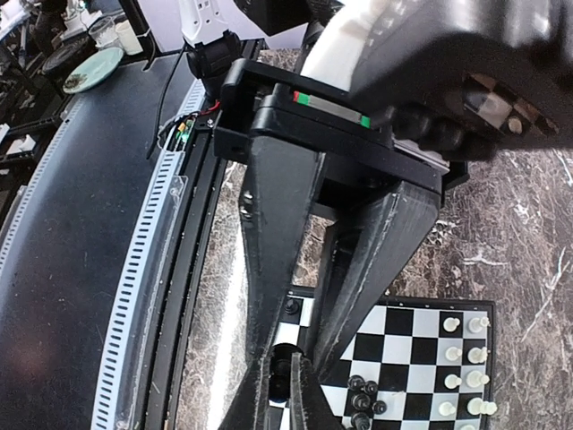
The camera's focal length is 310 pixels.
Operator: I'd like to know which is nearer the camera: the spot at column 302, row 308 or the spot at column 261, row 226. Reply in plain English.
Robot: Should be the spot at column 261, row 226.
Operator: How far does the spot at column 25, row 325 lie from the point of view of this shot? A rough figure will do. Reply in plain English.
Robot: That's 15 inches.
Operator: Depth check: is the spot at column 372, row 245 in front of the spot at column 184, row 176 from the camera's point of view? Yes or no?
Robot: yes
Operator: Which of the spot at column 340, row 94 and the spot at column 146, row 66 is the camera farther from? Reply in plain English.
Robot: It's the spot at column 146, row 66.
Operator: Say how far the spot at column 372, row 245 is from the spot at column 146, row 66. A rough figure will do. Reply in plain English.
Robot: 30 inches or so.
